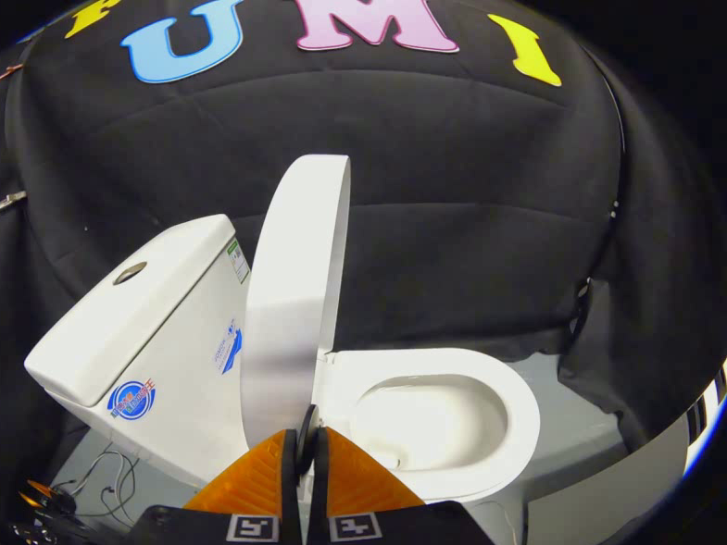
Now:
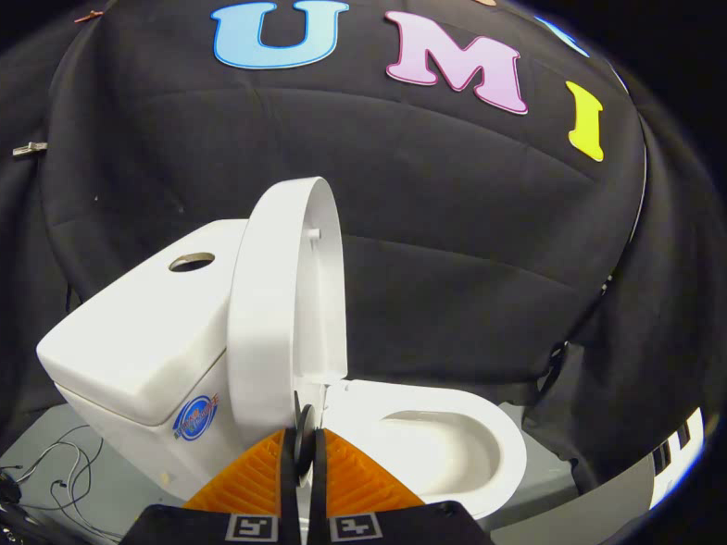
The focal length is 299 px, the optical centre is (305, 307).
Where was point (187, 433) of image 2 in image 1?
[126, 413]
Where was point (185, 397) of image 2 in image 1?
[115, 381]
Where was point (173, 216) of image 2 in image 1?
[155, 230]
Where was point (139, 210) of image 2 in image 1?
[124, 231]
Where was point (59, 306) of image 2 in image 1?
hidden
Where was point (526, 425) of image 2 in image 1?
[562, 375]
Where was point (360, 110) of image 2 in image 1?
[286, 88]
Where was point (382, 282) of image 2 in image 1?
[367, 248]
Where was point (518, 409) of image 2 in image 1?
[551, 359]
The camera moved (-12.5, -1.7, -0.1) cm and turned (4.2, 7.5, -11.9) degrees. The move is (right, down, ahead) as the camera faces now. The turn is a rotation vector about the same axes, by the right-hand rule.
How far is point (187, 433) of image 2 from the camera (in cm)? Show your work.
In image 1: (126, 413)
Lens distortion: too large to triangulate
Estimated depth ≈ 18.1 cm
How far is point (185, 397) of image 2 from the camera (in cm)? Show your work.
In image 1: (115, 381)
Lens distortion: too large to triangulate
Estimated depth ≈ 17.8 cm
